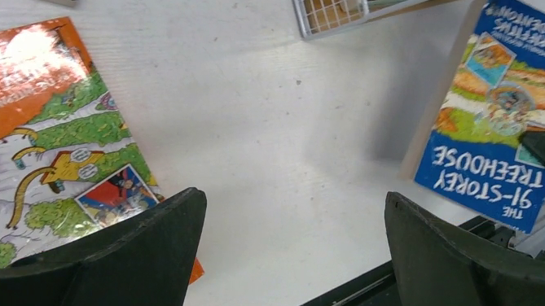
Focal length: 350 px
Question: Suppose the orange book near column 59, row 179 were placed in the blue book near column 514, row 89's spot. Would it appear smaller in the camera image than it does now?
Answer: Yes.

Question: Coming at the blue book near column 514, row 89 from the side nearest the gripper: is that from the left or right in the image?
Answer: Left.

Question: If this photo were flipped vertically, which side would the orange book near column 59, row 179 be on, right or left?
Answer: Left.

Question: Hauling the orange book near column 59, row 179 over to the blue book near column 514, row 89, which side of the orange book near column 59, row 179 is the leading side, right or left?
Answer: Right.

